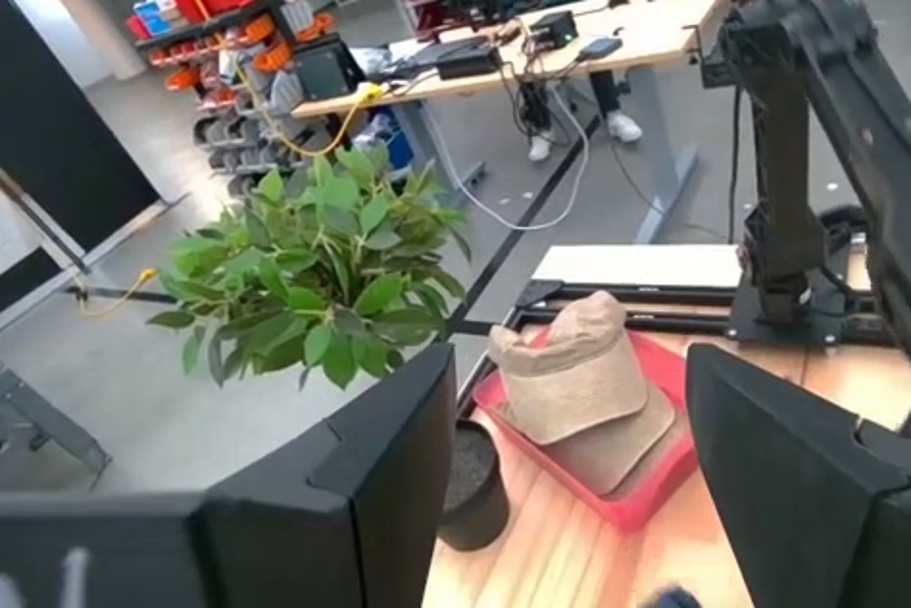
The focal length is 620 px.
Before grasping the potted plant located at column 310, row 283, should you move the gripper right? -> No
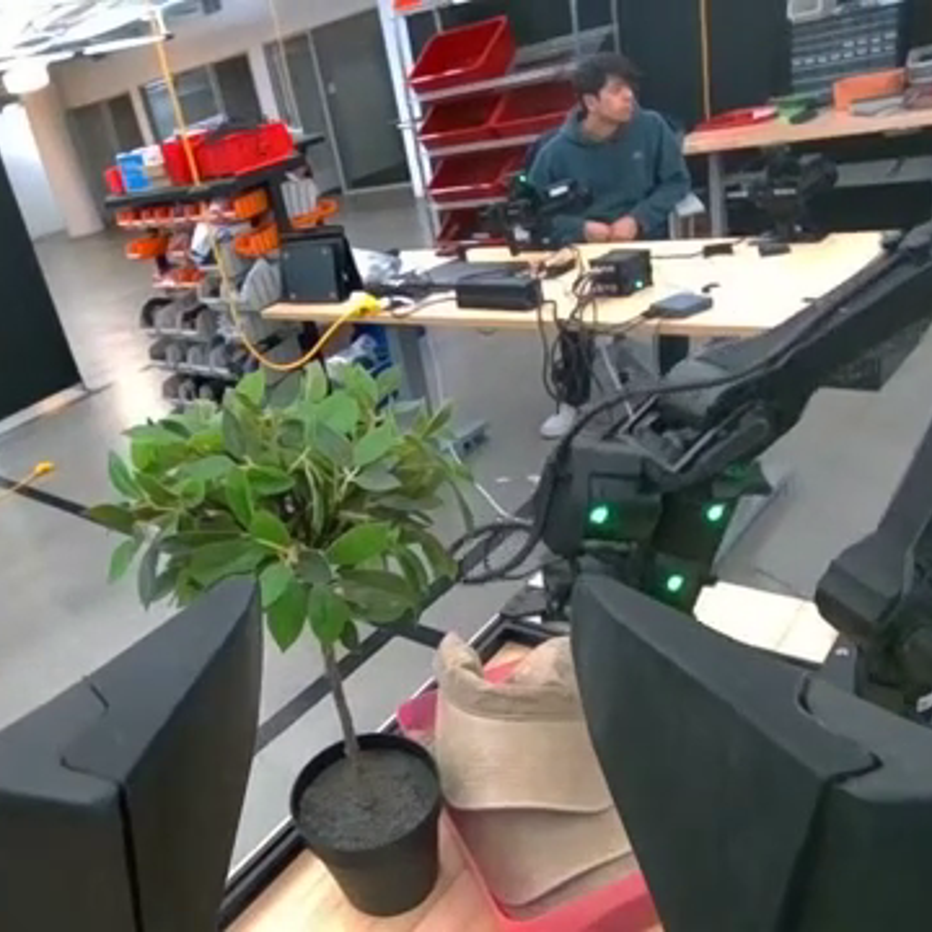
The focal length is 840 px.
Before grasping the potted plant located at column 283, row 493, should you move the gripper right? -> No
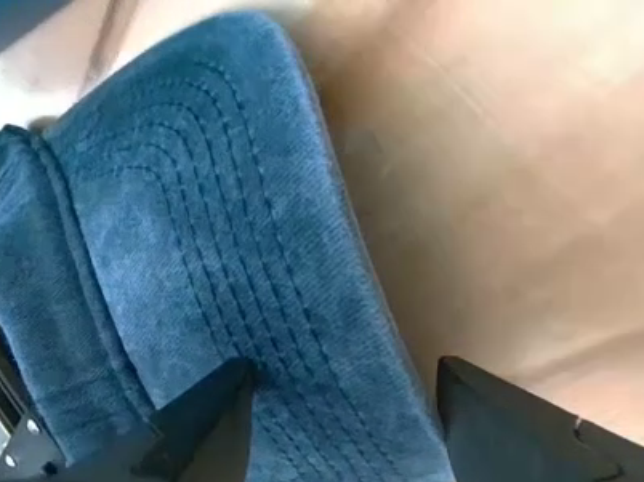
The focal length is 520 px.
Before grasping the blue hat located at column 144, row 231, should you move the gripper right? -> No
